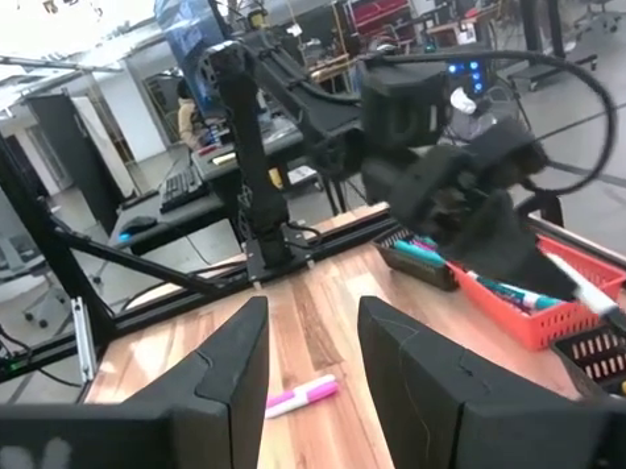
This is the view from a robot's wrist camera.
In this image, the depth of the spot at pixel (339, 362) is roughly 21.2 inches.
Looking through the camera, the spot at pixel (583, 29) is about 177.4 inches away.
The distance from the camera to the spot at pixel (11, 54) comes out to 153.0 inches.
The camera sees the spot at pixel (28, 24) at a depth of 152.5 inches.
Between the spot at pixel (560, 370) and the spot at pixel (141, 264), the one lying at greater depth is the spot at pixel (141, 264).
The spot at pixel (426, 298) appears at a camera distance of 23.7 inches.
